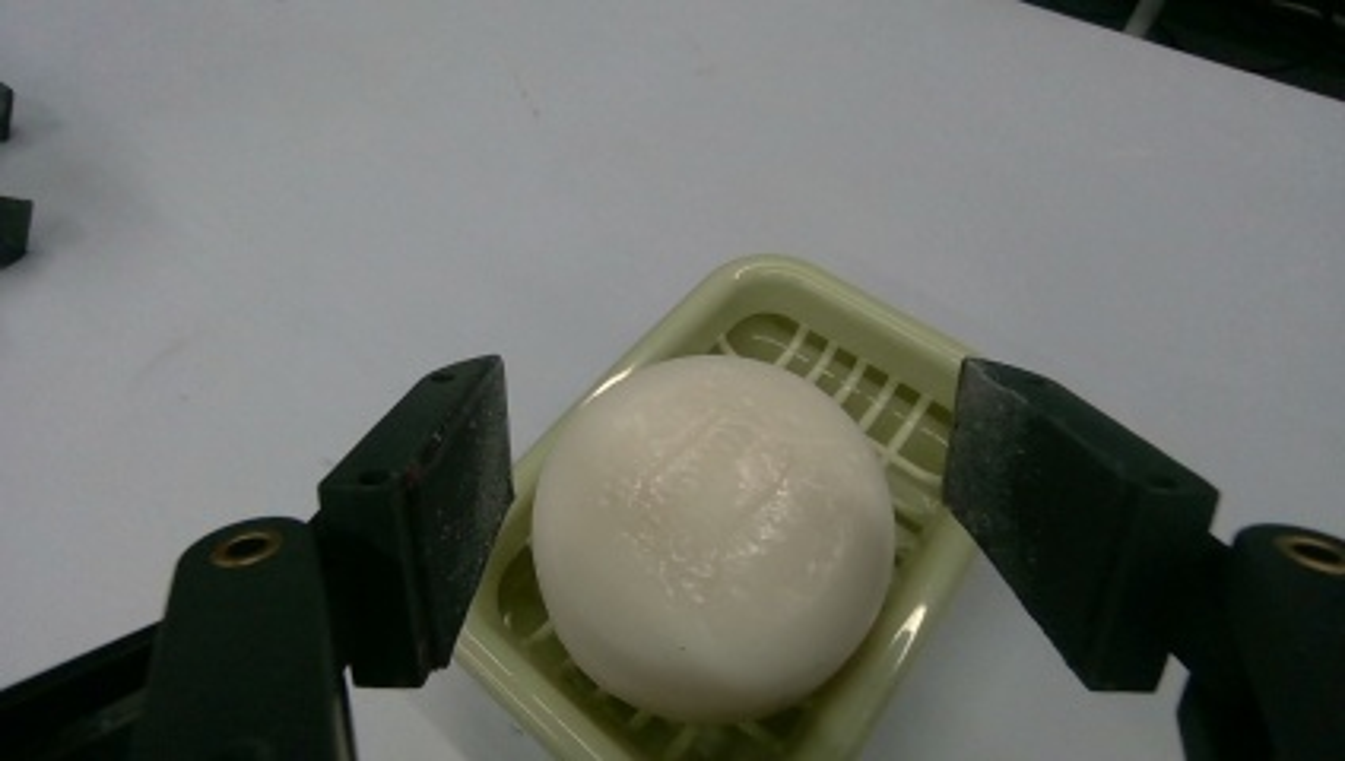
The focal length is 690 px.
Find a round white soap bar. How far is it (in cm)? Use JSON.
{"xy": [715, 531], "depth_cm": 11.7}
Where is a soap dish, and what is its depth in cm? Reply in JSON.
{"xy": [772, 312], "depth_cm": 18.3}
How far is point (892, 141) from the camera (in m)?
0.251
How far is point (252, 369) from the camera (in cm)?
20.4
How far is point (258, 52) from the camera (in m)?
0.296
